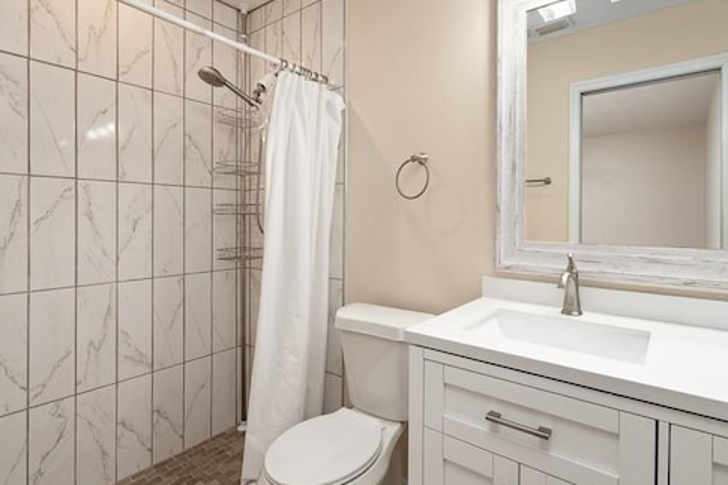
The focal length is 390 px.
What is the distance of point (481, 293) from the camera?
146cm

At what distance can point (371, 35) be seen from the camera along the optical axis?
174cm

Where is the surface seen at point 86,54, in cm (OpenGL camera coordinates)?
(-119, 82, -174)

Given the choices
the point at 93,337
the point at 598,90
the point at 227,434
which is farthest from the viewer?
the point at 227,434

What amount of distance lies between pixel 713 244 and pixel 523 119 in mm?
676

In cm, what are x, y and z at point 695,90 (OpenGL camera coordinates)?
(96, 44, -102)

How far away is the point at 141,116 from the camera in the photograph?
6.26ft

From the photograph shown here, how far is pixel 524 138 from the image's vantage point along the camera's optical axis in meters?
1.32

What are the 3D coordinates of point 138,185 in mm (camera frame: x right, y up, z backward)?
(-1052, 276, -1918)

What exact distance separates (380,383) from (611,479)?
2.79 feet

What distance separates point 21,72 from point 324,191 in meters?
1.24

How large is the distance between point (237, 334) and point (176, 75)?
1.44 m

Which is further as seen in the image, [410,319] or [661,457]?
[410,319]

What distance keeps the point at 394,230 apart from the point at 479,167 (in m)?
0.47

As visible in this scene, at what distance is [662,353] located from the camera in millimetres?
845

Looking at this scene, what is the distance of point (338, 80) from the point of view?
1.88m

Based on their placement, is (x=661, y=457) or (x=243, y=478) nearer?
(x=661, y=457)

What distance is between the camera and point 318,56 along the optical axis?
196 cm

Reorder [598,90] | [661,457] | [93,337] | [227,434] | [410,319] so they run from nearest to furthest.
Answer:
[661,457]
[598,90]
[410,319]
[93,337]
[227,434]

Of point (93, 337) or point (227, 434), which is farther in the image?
point (227, 434)

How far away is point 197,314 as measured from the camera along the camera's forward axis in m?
2.16

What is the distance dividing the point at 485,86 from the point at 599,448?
3.89ft

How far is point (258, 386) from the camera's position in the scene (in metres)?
1.66
